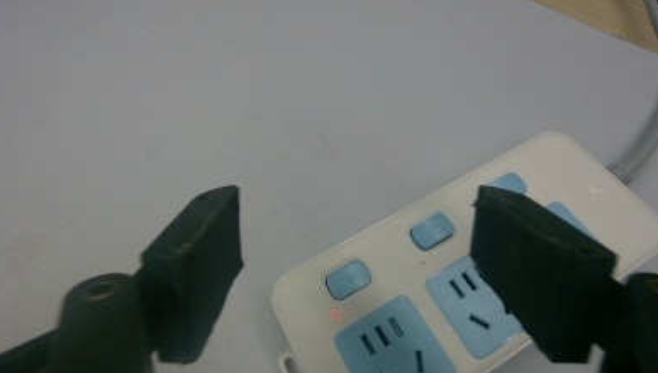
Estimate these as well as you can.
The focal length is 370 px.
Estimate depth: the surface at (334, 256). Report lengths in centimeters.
15.6 centimeters.

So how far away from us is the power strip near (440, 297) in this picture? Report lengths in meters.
0.146 meters.

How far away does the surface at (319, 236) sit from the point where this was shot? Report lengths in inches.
7.5 inches.

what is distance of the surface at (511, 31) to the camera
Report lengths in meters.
0.269 meters.

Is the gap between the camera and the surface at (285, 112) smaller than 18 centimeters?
No.

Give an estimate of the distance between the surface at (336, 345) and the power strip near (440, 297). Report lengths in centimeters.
4.5 centimeters.

